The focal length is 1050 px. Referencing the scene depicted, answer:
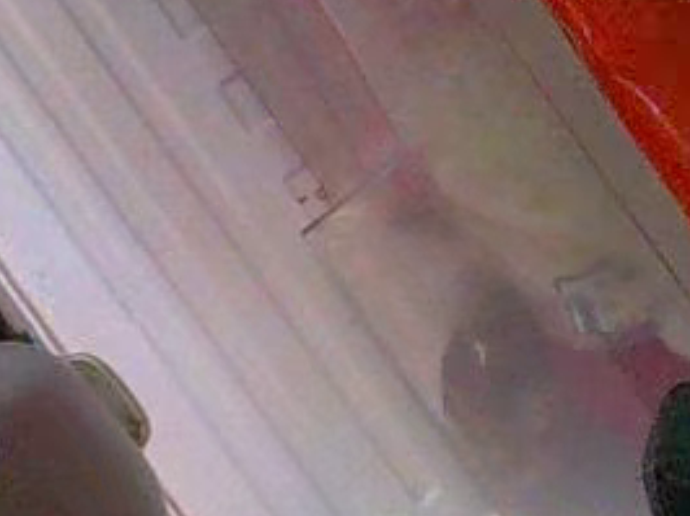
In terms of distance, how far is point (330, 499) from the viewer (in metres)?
0.51

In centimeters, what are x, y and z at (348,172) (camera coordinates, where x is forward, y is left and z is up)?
(48.1, -0.1, 3.8)

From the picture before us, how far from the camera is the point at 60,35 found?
477mm

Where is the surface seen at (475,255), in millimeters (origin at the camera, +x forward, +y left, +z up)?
(449, -53, 1)

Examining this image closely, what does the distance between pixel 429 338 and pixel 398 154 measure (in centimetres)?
9.0

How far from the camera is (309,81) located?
1.541 feet

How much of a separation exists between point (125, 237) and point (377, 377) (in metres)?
0.14

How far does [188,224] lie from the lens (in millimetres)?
498

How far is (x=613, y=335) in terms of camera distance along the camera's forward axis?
39.2 cm

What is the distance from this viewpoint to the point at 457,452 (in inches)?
20.15

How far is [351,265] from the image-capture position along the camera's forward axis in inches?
19.70

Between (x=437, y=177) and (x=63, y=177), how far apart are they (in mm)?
179

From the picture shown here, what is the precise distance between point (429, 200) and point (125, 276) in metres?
0.15

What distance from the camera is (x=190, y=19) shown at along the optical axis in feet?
1.58

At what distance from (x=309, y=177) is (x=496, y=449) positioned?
0.500 feet

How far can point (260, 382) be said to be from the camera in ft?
1.67

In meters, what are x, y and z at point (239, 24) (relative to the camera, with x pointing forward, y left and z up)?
(0.476, 0.048, 0.104)
